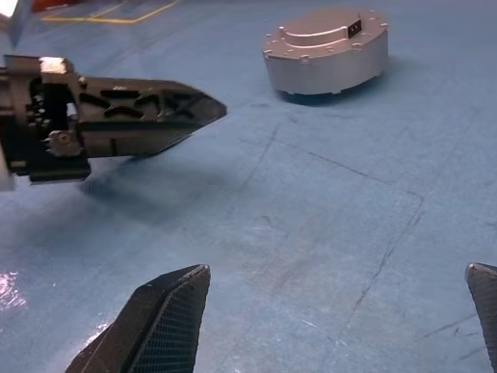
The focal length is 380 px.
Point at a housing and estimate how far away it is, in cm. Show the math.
Location: (327, 50)
Endpoints: (263, 56), (387, 46)
Apparent size = √((387 - 263)² + (56 - 46)²) = 124 px
Real size ≈ 9.0 cm
Distance from the camera = focal length × real size / apparent size = 380 × 9.0 / 124 = 27.6 cm
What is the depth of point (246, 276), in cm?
17.6
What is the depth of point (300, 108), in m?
0.289
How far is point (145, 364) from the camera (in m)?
0.066
